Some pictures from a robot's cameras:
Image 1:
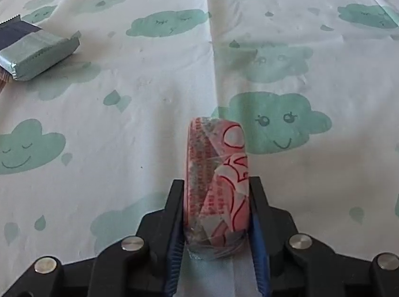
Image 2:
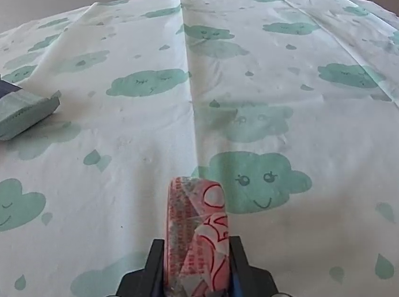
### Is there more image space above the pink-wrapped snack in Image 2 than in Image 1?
Yes

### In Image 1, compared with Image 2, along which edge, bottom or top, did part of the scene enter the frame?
Bottom

